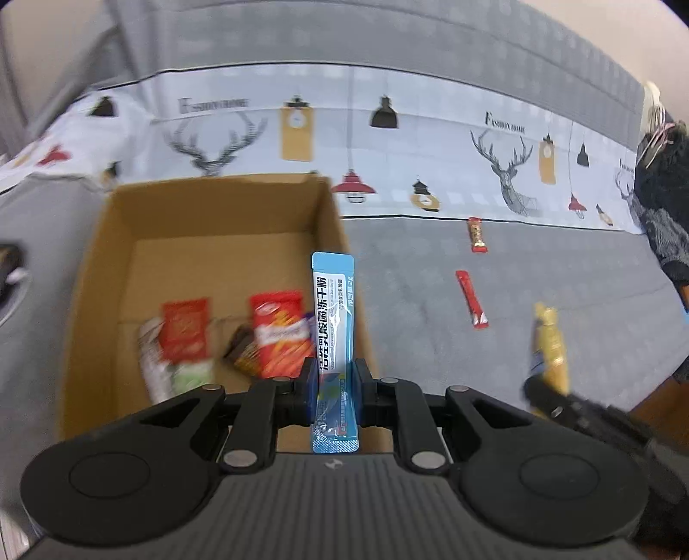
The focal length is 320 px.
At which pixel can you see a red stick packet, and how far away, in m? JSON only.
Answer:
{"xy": [472, 300], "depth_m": 0.478}

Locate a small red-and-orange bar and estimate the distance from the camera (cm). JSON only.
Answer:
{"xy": [478, 235], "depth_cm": 55.2}

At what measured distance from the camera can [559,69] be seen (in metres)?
0.52

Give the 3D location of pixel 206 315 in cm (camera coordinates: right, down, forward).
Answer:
(-14.9, 3.0, 34.1)

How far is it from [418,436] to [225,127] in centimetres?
60.0

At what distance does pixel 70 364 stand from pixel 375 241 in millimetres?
455

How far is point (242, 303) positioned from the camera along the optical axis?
15.30 inches

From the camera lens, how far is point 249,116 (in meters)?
0.52

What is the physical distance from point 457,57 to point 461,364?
591 millimetres

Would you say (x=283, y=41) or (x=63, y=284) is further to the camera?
(x=283, y=41)

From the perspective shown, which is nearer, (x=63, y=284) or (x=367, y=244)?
(x=63, y=284)

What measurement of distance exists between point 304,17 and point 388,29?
0.16 m

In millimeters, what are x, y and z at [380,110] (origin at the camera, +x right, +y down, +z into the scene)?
(80, -343, 550)

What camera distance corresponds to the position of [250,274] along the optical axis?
413 millimetres

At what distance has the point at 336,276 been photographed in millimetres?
170

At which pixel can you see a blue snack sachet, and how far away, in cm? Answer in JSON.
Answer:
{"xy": [334, 310], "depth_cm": 16.5}

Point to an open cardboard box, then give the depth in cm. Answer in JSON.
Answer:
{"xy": [215, 211], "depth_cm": 40.2}

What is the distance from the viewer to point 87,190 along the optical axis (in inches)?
12.80

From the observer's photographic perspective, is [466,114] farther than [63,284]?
Yes

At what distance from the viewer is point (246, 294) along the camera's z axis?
396 mm

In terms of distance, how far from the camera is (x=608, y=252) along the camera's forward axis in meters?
0.62

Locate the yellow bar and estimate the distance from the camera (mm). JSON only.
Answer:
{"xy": [549, 349], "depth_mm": 213}
